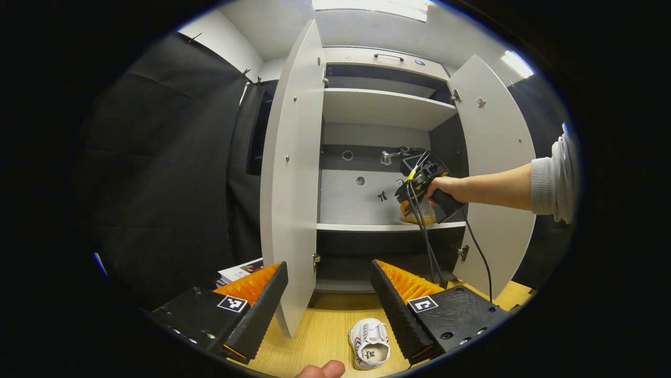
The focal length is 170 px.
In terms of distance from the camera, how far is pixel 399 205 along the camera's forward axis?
675 mm

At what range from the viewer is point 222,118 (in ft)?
2.337

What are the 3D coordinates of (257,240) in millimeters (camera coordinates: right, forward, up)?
(-441, 853, -323)

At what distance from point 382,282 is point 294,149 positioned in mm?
211

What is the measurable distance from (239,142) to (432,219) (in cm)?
102.4

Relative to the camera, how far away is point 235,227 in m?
0.849

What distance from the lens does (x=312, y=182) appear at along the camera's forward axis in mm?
360

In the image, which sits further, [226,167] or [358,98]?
[226,167]

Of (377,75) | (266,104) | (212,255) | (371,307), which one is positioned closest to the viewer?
(266,104)

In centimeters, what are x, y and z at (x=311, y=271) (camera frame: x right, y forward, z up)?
(-5.2, 34.8, -21.4)

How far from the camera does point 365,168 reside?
2.218ft

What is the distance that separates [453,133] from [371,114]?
0.331 meters

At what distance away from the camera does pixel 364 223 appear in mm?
686

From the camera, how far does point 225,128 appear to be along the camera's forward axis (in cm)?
75.3

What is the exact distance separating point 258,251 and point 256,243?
0.058 metres

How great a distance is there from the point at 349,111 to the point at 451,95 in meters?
0.417

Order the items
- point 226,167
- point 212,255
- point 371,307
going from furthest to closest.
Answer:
point 226,167, point 212,255, point 371,307

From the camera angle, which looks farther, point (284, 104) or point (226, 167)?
point (226, 167)

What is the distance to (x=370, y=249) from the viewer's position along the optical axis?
2.113ft

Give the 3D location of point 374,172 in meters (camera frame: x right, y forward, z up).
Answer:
(0.168, 0.674, 0.087)

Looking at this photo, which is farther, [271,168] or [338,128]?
[338,128]

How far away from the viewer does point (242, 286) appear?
0.090 meters

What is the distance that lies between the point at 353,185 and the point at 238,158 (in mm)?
673
